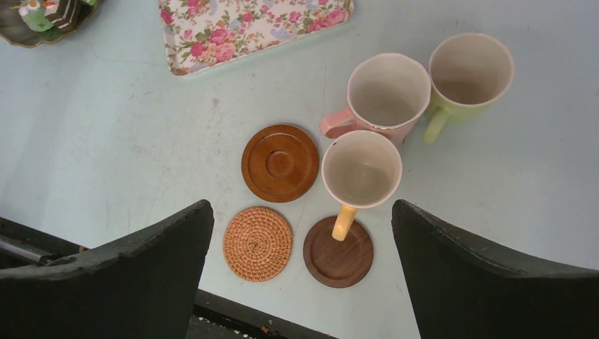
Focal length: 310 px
### Estimate the distance between the fingertips and the green mug at pixel (470, 63).
A. 103.1 cm
B. 29.7 cm
C. 55.3 cm
B

### Tell me the sideways distance I'd have to cover to line up with the woven coaster at pixel (258, 236).
A. right: 5.8 cm
B. left: 5.8 cm
B

### State whether the pink mug at pixel (390, 80) appears left or right of the gripper.
A. right
B. left
A

### Tell me how much farther the gripper must advance to line up with the pink mug at pixel (390, 80).
A. 12.6 cm
B. 20.7 cm
B

### My fingers vs the dark wooden coaster at pixel (337, 260): how far apart, left to right?
A. right: 4.6 cm
B. left: 4.6 cm
A

